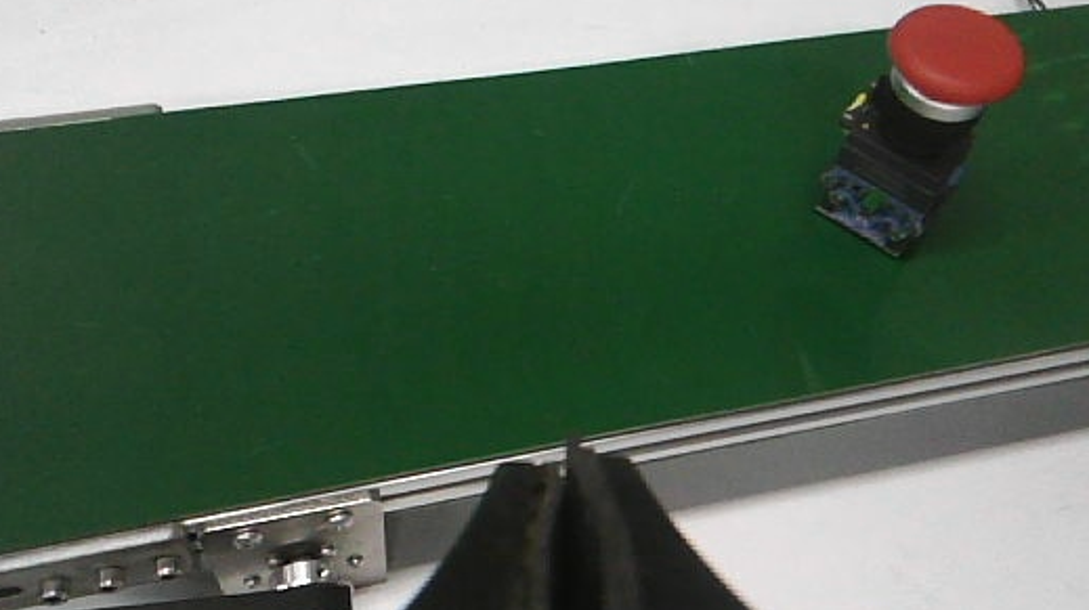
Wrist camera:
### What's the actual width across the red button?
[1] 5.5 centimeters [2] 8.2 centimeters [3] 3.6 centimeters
3

